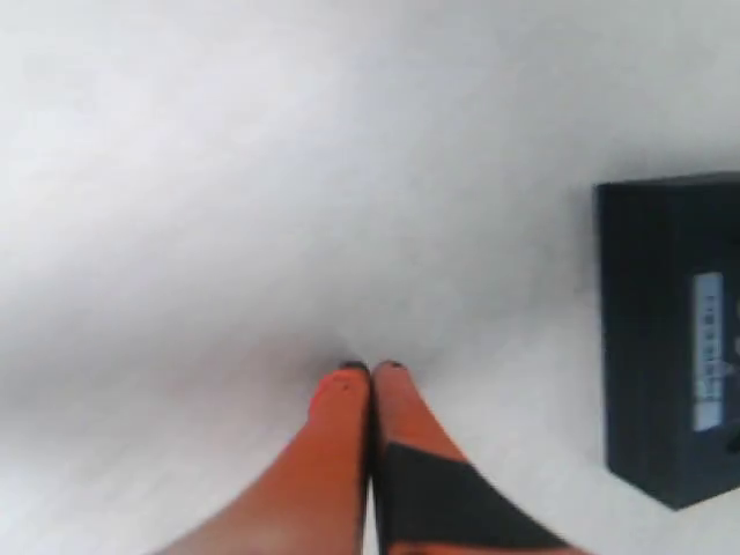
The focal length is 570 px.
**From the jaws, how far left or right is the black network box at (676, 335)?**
Laterally, the black network box at (676, 335) lies away from the gripper tips by 72 millimeters right.

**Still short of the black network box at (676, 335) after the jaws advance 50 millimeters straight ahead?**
No

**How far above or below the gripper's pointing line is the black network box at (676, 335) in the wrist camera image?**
In the wrist view, the vertical jog that puts the tool tip in line with the black network box at (676, 335) is 4 millimeters up.

